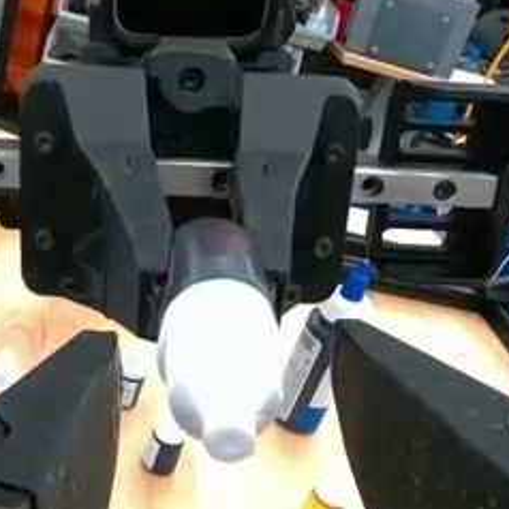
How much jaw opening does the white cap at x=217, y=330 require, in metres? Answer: Approximately 0.015 metres
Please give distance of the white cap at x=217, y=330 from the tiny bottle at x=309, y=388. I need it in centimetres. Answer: Approximately 34.5 centimetres
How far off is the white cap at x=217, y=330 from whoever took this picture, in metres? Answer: Approximately 0.093 metres
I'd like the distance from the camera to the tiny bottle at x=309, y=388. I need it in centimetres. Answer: Approximately 41.8 centimetres
